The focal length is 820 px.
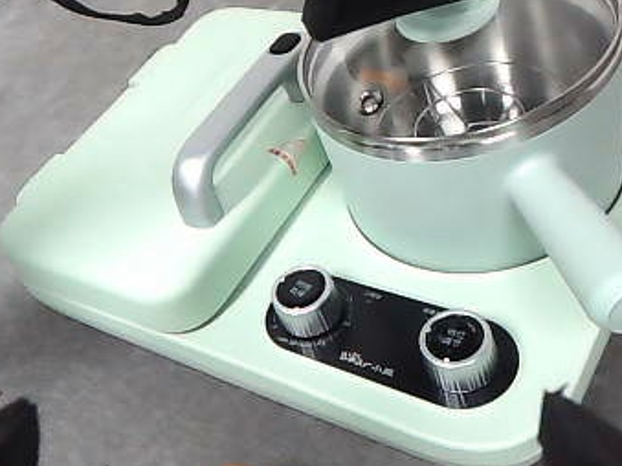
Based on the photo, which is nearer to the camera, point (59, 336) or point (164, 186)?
point (164, 186)

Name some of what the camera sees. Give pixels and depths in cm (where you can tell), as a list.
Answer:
- glass lid (494, 15)
- closed griddle cover (129, 219): 48.2 cm
- small mint-green steamer (476, 200): 38.2 cm

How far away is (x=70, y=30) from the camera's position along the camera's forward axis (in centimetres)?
86.9

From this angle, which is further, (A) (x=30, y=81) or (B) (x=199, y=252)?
(A) (x=30, y=81)

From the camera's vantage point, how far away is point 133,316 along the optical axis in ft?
1.504

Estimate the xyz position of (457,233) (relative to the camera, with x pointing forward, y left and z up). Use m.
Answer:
(0.402, -0.071, 0.000)

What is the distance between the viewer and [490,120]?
389 millimetres

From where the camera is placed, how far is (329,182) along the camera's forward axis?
499 millimetres

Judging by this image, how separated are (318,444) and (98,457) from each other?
134 millimetres

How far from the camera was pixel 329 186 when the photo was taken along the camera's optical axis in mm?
498

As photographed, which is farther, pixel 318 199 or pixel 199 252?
pixel 318 199

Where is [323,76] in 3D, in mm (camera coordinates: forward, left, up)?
(424, -7, 81)

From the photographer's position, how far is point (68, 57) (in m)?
0.831

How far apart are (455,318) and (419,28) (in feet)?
0.447

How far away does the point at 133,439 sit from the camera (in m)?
0.483

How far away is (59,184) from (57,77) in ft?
1.042

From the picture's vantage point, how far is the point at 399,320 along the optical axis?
16.34 inches

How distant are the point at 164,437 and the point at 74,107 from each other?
1.278 ft
